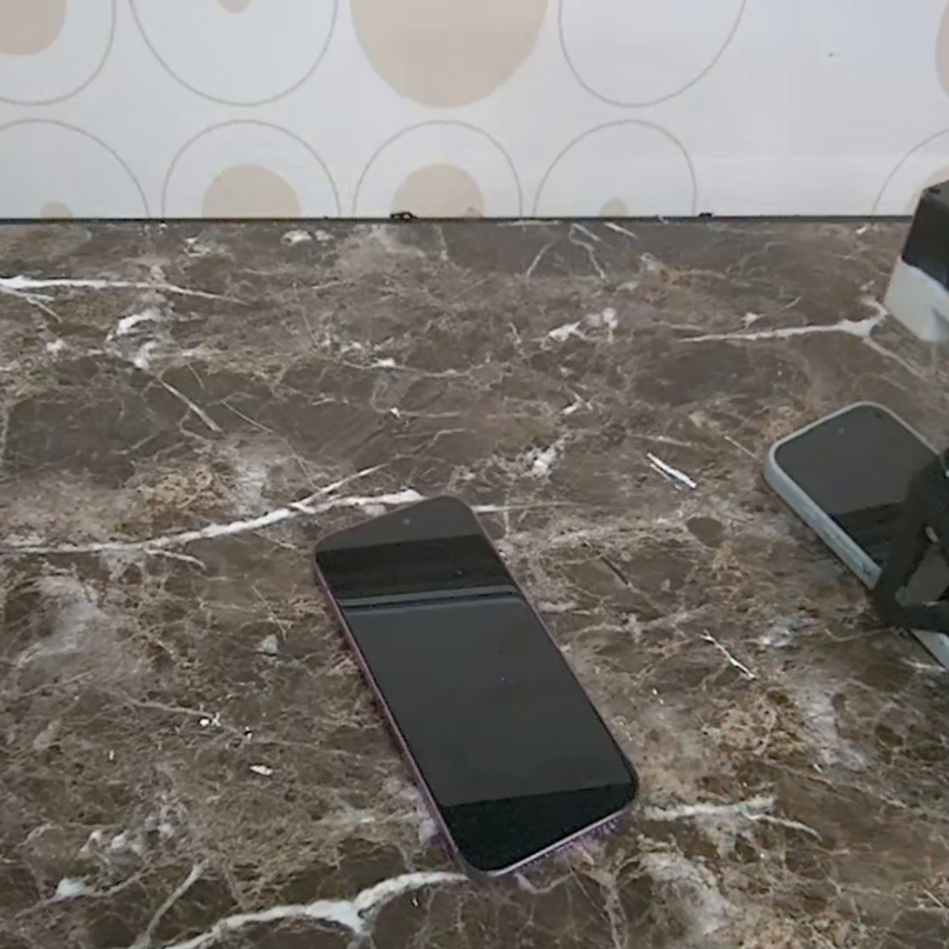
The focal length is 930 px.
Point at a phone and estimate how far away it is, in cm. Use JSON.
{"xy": [490, 713], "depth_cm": 33.6}
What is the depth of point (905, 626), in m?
0.377
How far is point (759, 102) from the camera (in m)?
0.549
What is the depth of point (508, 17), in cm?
49.6
